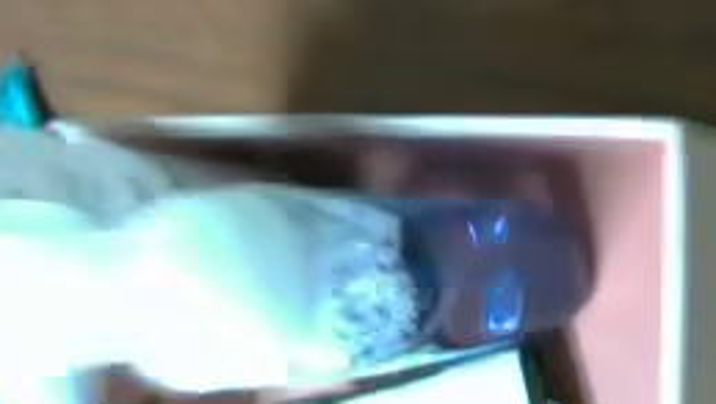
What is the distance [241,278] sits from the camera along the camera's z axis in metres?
0.177

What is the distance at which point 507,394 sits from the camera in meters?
0.247

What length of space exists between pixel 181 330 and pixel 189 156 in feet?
0.331

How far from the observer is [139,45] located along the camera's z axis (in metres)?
0.390

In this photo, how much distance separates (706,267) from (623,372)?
3.51 inches

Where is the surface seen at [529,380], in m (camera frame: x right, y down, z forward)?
(0.048, 0.050, 0.249)

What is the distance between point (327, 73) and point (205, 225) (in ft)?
0.519

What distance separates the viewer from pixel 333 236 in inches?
7.59

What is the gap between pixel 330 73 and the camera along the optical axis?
1.073 feet

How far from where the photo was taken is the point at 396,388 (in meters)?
0.271

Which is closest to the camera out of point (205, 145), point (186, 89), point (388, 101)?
point (205, 145)

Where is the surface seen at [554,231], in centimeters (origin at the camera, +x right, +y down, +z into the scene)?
(5.7, 0.8, 25.5)

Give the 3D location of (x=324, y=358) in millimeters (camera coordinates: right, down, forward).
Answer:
(-6, 32, 189)

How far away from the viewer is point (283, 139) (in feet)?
0.813

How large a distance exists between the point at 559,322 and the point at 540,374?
18mm

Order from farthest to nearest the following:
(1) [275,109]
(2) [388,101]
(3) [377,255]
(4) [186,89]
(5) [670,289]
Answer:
(4) [186,89] → (1) [275,109] → (2) [388,101] → (3) [377,255] → (5) [670,289]

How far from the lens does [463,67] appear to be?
0.292m

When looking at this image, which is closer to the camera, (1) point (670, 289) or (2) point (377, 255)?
(1) point (670, 289)

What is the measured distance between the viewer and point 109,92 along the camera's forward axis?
402 millimetres

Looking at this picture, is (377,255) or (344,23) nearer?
(377,255)

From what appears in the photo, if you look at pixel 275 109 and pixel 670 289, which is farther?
pixel 275 109

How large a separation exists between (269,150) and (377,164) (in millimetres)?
47

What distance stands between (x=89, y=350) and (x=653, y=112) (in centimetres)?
16.4
